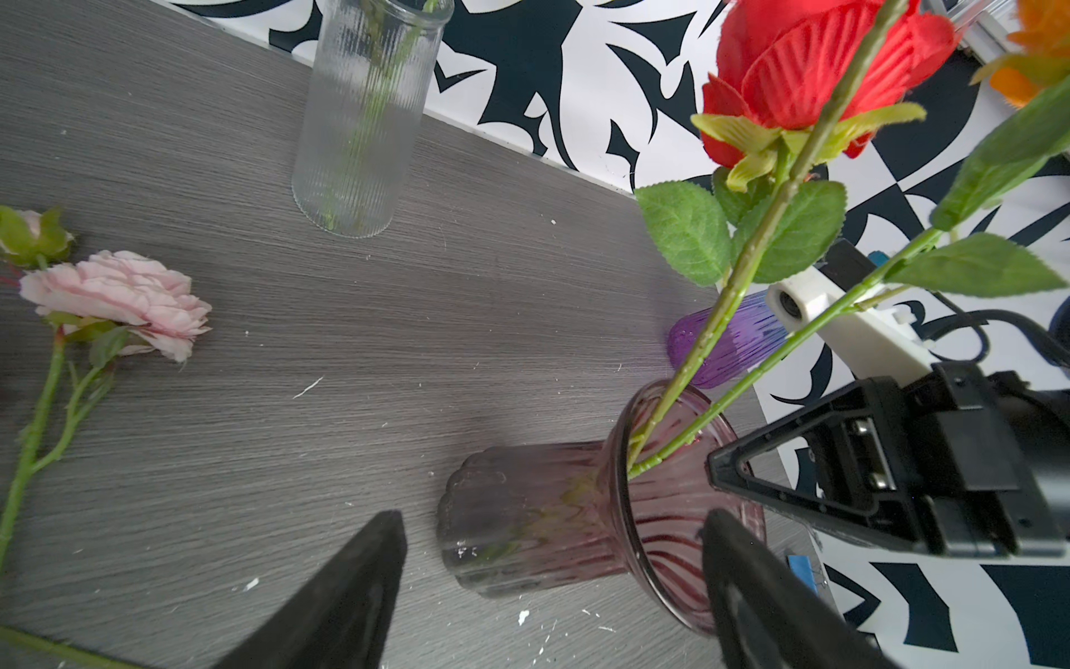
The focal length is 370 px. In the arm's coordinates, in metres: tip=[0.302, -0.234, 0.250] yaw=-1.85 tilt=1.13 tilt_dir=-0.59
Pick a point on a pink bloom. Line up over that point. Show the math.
Pink bloom: at (120, 286)
Going straight down, the gripper lands at: (354, 563)
Offset right in the picture ≈ -0.160 m
Offset up in the picture ≈ 0.116 m
Picture right, in the arm's axes = (cos(yaw), sin(yaw)) = (cos(-1.85), sin(-1.85)) = (-0.276, -0.961)
Picture up, in the arm's axes = (-sin(yaw), cos(yaw)) = (0.961, -0.276)
Move = offset right · picture right + offset up · picture up = -0.160 · (-0.276, -0.961) + 0.116 · (0.961, -0.276) = (0.156, 0.122) m
New position = tip + move = (0.302, -0.234) + (0.156, 0.122) = (0.458, -0.112) m
Distance to move = √(0.156² + 0.122²) = 0.198 m
Lined up before the move (within 0.02 m)? 0.198 ≥ 0.02, so no
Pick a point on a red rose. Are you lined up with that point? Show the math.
Red rose: at (789, 43)
Going straight down, the gripper lands at: (354, 563)
Offset right in the picture ≈ 0.039 m
Offset up in the picture ≈ 0.131 m
Picture right, in the arm's axes = (cos(yaw), sin(yaw)) = (cos(-1.85), sin(-1.85)) = (-0.276, -0.961)
Picture up, in the arm's axes = (-sin(yaw), cos(yaw)) = (0.961, -0.276)
Move = offset right · picture right + offset up · picture up = 0.039 · (-0.276, -0.961) + 0.131 · (0.961, -0.276) = (0.115, -0.074) m
New position = tip + move = (0.302, -0.234) + (0.115, -0.074) = (0.417, -0.308) m
Distance to move = √(0.115² + (-0.074)²) = 0.137 m
Lined up (within 0.02 m)? 0.137 ≥ 0.02, so no
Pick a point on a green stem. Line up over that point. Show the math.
Green stem: at (845, 305)
Going straight down, the gripper lands at: (354, 563)
Offset right in the picture ≈ 0.127 m
Offset up in the picture ≈ 0.086 m
Picture right, in the arm's axes = (cos(yaw), sin(yaw)) = (cos(-1.85), sin(-1.85)) = (-0.276, -0.961)
Picture up, in the arm's axes = (-sin(yaw), cos(yaw)) = (0.961, -0.276)
Move = offset right · picture right + offset up · picture up = 0.127 · (-0.276, -0.961) + 0.086 · (0.961, -0.276) = (0.048, -0.146) m
New position = tip + move = (0.302, -0.234) + (0.048, -0.146) = (0.350, -0.380) m
Distance to move = √(0.048² + (-0.146)²) = 0.154 m
Lined up before the move (within 0.02 m)? 0.154 ≥ 0.02, so no
